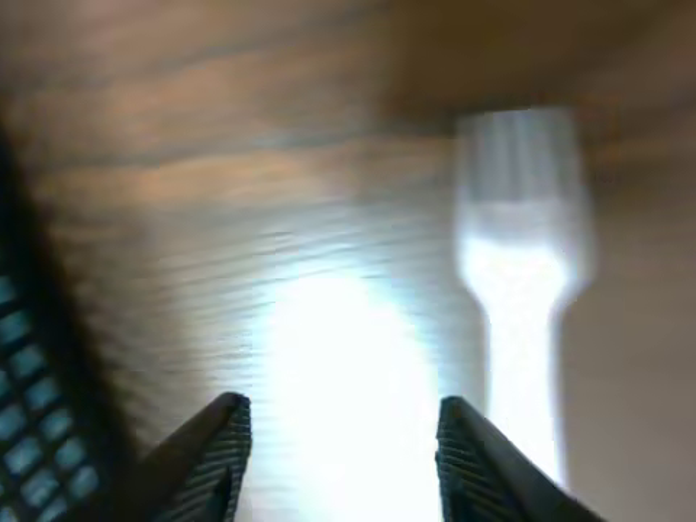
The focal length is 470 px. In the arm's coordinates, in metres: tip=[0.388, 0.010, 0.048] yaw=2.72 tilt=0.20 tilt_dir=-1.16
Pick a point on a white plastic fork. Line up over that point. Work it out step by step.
White plastic fork: pixel (518, 218)
Where the gripper would land: (370, 312)
Offset right in the image ≈ 0.043 m
Offset up in the image ≈ 0.033 m
Image right, in the arm's axes = (cos(yaw), sin(yaw)) = (cos(2.72), sin(2.72)) = (-0.912, 0.409)
Image up, in the arm's axes = (-sin(yaw), cos(yaw)) = (-0.409, -0.912)
Move = offset right × image right + offset up × image up = 0.043 × (-0.912, 0.409) + 0.033 × (-0.409, -0.912) = (-0.053, -0.013) m
New position = tip + move = (0.388, 0.010) + (-0.053, -0.013) = (0.335, -0.003) m
Distance to move = √((-0.053)² + (-0.013)²) = 0.055 m
Lined up before the move (within 0.02 m)? 0.055 ≥ 0.02, so no
